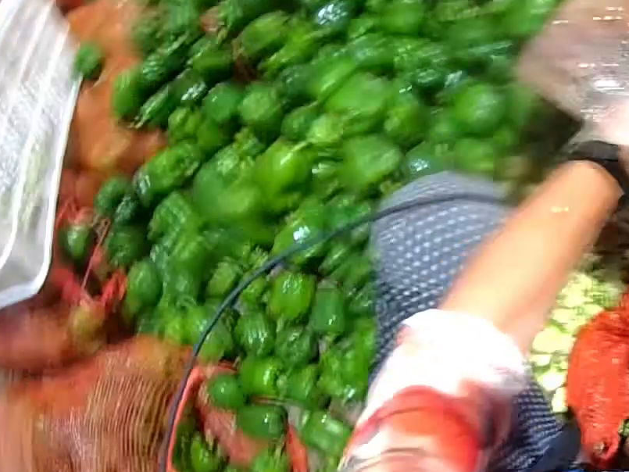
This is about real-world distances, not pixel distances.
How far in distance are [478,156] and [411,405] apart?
1.653 feet

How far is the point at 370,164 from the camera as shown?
678 mm

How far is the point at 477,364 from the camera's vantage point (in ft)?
0.82

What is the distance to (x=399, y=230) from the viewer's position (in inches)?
13.03

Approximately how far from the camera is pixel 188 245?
79.8cm

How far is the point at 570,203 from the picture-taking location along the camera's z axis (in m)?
0.28

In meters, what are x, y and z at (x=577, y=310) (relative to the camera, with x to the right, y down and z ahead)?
(0.371, 0.113, 0.612)

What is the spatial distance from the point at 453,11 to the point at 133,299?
76.3 cm

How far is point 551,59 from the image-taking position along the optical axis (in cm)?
41.2

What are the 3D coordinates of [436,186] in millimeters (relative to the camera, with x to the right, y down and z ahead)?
(87, -35, 336)

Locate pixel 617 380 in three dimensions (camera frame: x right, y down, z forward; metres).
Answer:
(0.406, 0.214, 0.553)

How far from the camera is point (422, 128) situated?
2.332 ft

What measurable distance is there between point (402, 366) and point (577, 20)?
0.39 meters

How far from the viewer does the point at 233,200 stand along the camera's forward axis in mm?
711

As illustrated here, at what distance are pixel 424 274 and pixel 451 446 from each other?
0.452ft

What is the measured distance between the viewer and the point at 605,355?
0.56 m
